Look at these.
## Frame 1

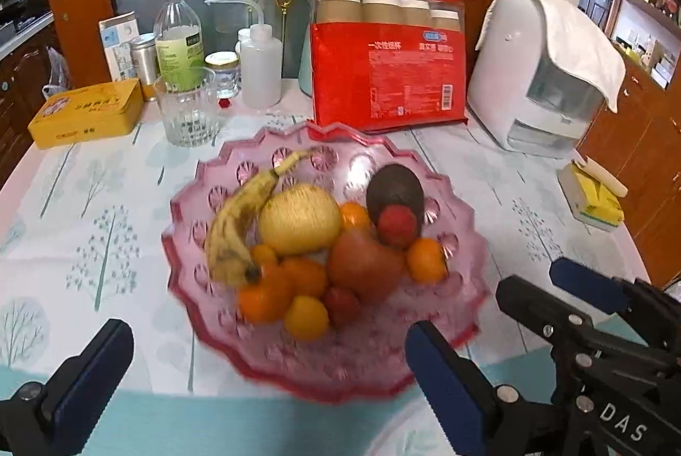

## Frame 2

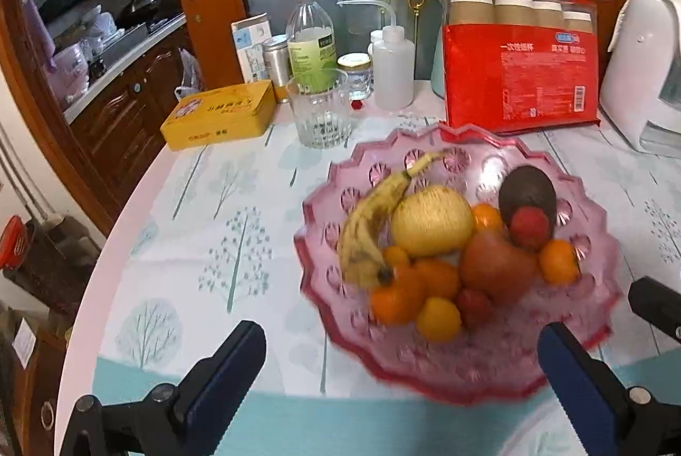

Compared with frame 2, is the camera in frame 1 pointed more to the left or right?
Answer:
right
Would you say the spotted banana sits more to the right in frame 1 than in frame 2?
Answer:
no
